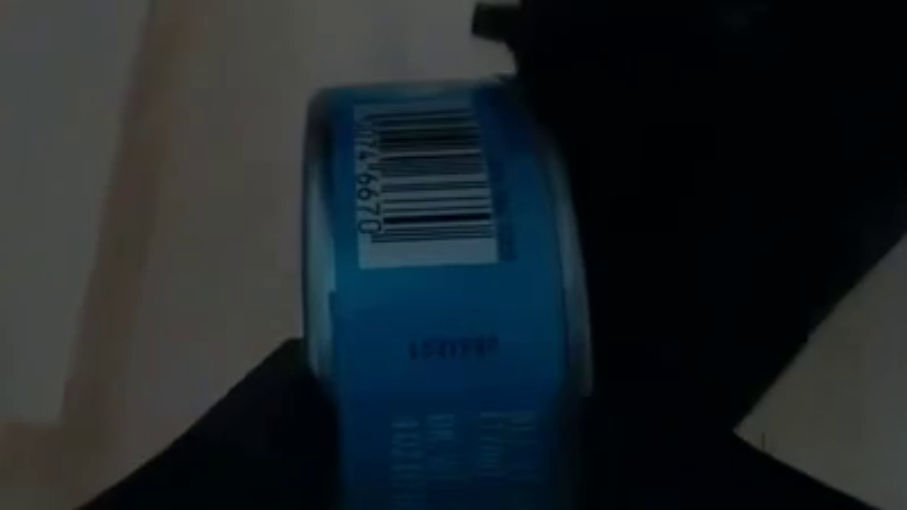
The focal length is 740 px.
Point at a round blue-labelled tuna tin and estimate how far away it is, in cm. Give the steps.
Location: (447, 329)
Edge pixels: (307, 339), (588, 332)
Span in pixels = sqrt((588 - 307)**2 + (339 - 332)**2) = 281 px
Actual span ~ 3.4 cm
Depth = focal length * actual span / span in pixels = 740 * 3.4 / 281 = 9.0 cm
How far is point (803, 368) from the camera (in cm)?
16.9
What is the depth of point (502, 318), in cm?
8.8
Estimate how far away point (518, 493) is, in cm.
9.0
